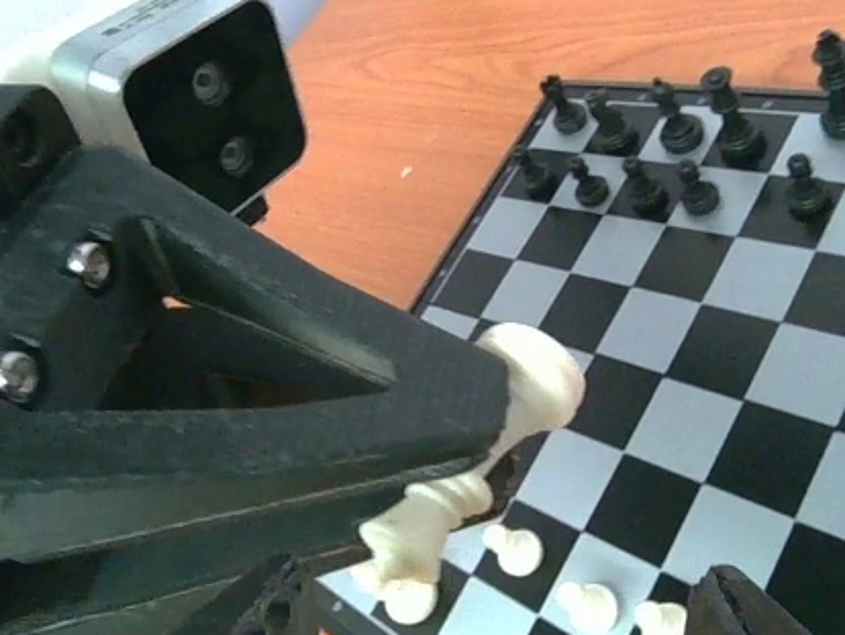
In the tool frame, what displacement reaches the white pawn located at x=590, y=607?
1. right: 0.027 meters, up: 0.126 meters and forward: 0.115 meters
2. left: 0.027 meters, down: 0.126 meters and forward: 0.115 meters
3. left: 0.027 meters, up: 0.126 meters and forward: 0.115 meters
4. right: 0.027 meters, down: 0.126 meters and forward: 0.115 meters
4
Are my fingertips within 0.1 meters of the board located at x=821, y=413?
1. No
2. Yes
1
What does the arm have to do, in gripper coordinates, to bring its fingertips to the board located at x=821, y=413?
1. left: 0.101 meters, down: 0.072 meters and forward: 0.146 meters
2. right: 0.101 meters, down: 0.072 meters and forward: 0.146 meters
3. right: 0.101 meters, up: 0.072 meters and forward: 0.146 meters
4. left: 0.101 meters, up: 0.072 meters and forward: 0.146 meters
2
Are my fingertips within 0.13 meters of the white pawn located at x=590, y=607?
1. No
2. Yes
1
